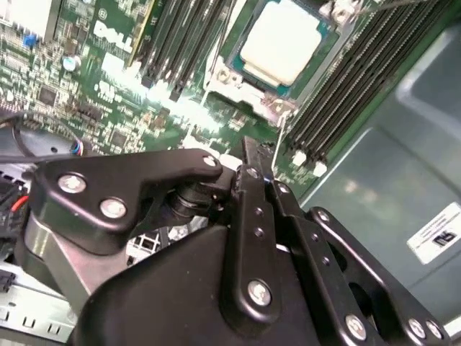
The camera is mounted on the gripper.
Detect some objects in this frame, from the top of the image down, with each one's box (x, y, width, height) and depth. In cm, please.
1. black memory slot: [141, 0, 48, 76]; 18.7 cm
2. black memory slot: [168, 0, 57, 83]; 18.2 cm
3. black memory slot: [171, 0, 55, 99]; 20.1 cm
4. black memory slot: [155, 0, 55, 83]; 18.1 cm
5. black memory slot: [153, 0, 52, 81]; 18.6 cm
6. green circuit board: [0, 0, 368, 196]; 19.7 cm
7. black memory slot: [320, 1, 132, 151]; 20.1 cm
8. black memory slot: [304, 5, 119, 146]; 21.5 cm
9. black memory slot: [297, 10, 114, 138]; 21.6 cm
10. black memory slot: [290, 11, 100, 131]; 18.7 cm

